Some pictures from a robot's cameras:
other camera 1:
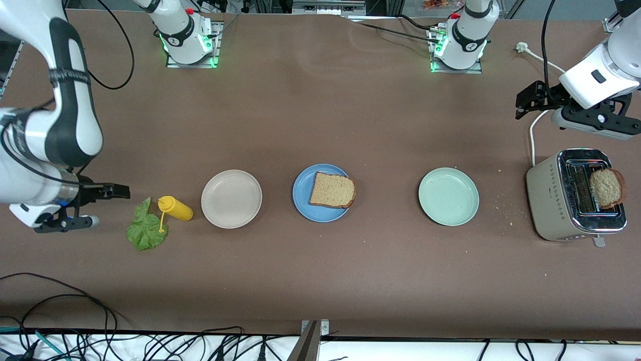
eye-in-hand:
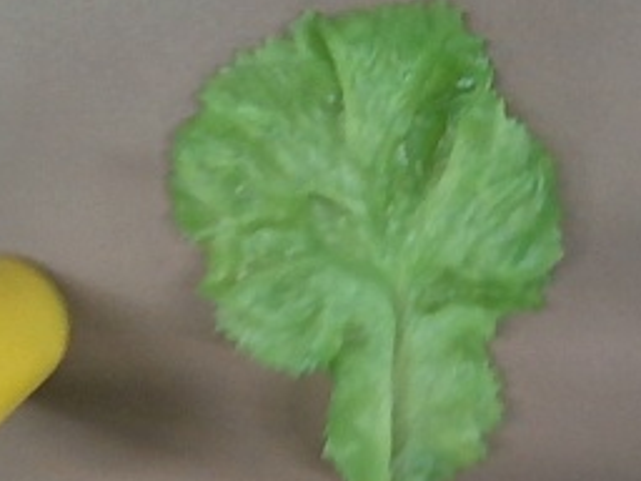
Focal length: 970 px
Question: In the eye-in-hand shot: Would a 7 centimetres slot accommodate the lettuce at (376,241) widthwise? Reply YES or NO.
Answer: NO.

